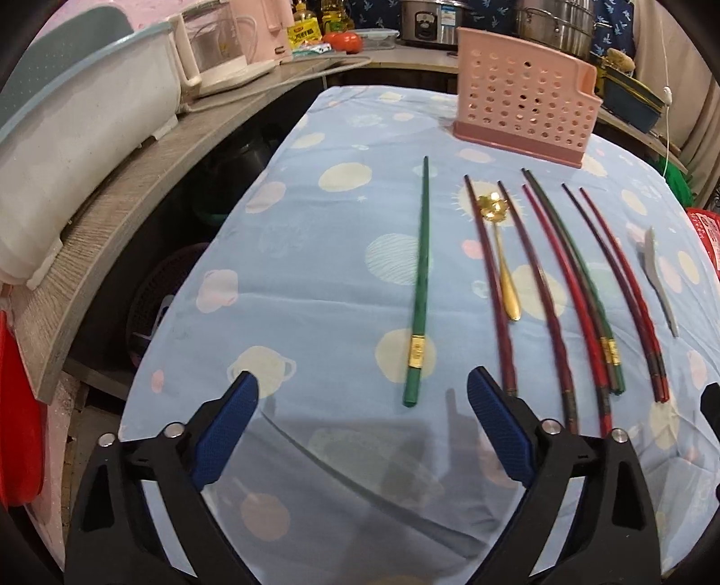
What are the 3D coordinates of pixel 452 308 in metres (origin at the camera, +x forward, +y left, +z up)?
(0.167, -0.057, -0.010)

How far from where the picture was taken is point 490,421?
0.09 metres

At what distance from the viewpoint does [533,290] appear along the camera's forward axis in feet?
0.55

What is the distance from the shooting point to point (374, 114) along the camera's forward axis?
34.8 centimetres

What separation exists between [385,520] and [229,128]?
0.39m

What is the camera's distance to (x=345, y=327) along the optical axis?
6.59 inches

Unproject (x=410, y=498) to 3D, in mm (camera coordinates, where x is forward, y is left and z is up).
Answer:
(110, -25, -105)

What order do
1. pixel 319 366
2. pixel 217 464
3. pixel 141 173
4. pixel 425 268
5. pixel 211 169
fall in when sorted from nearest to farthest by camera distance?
pixel 217 464 < pixel 319 366 < pixel 425 268 < pixel 141 173 < pixel 211 169

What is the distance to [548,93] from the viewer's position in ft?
0.63

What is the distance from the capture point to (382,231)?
0.21m

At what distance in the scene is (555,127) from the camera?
0.23 meters

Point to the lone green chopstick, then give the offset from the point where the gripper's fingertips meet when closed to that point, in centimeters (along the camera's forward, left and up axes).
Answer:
(420, 288), offset (4.7, -3.9, 3.7)

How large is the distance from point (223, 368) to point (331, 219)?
0.463ft

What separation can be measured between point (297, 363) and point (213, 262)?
0.422 feet

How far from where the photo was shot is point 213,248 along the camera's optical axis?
0.756 feet

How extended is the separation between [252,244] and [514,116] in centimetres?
31.6

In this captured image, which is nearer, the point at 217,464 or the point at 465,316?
the point at 217,464

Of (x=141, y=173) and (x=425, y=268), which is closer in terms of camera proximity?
(x=425, y=268)
